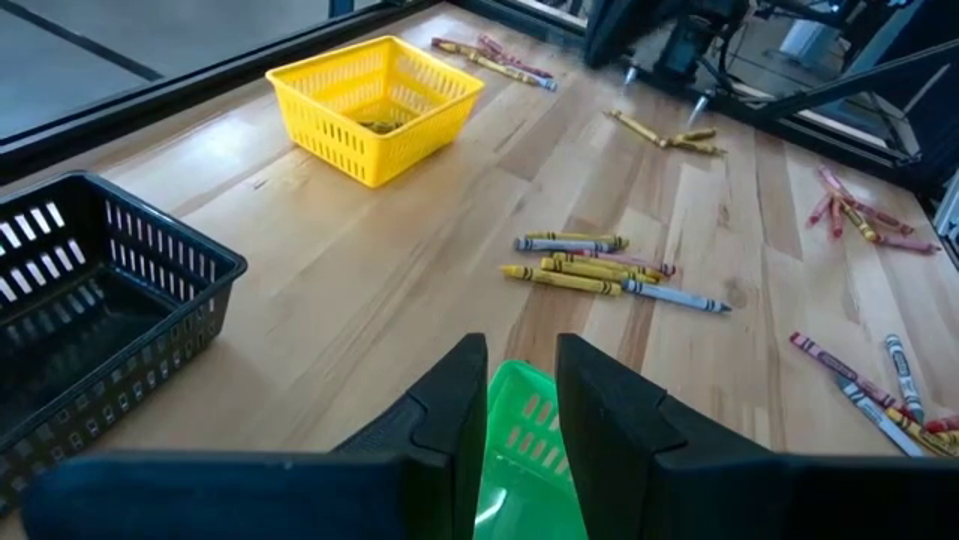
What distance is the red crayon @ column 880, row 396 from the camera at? It's 348 mm away.
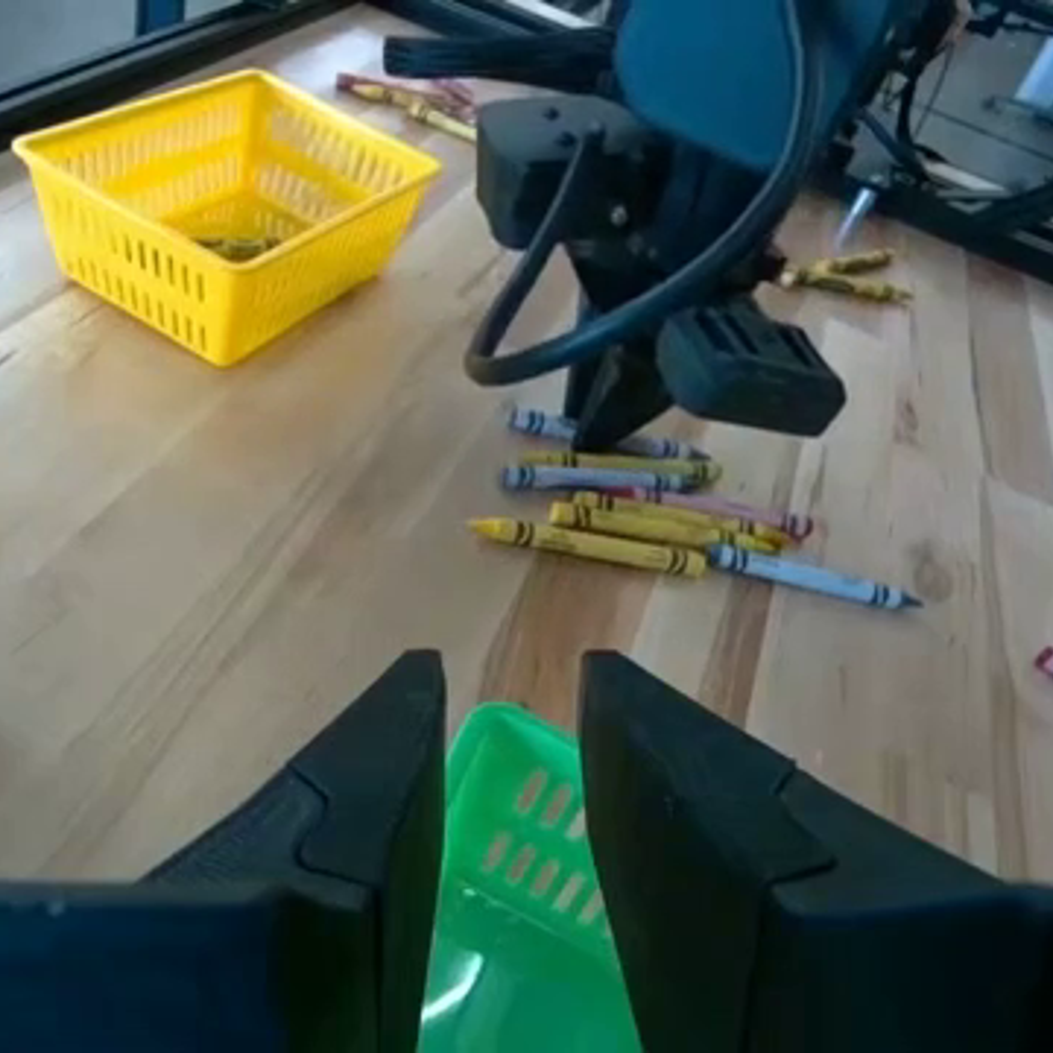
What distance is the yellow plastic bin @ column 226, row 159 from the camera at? It's 461 mm away.
